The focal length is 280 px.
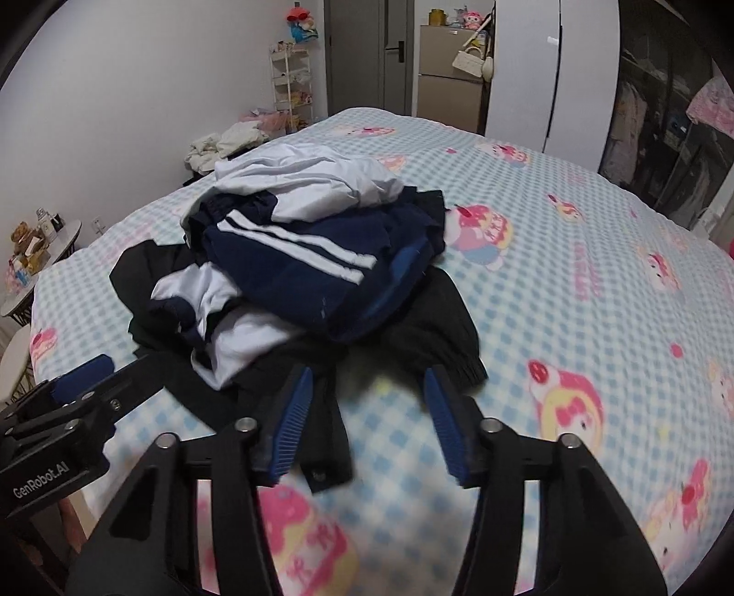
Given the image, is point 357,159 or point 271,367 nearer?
point 271,367

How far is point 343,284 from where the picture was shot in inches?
8.15

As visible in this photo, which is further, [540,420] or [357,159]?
[357,159]

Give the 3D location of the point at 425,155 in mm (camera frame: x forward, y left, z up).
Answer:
(675, -165, 386)

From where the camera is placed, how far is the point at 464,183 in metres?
0.583

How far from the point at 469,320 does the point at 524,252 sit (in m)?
0.222

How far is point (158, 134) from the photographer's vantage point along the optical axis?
1177 mm

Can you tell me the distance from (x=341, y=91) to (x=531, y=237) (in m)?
2.460

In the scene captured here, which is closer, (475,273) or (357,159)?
(357,159)

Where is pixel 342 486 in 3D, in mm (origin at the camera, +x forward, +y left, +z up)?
(192, 16, -150)

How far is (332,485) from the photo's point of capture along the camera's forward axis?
193 millimetres

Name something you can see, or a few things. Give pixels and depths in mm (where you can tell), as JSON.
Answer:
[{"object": "shelf rack", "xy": [291, 83], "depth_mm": 1697}, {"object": "bed", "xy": [574, 321], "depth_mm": 310}, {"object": "small round table", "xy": [63, 238]}]

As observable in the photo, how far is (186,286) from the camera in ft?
0.726

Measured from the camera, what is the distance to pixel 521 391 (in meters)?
0.246

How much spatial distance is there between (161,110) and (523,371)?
204.7 centimetres

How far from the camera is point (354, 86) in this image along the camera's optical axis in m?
1.985

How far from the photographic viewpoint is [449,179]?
23.21 inches

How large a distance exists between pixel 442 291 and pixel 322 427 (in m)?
0.186
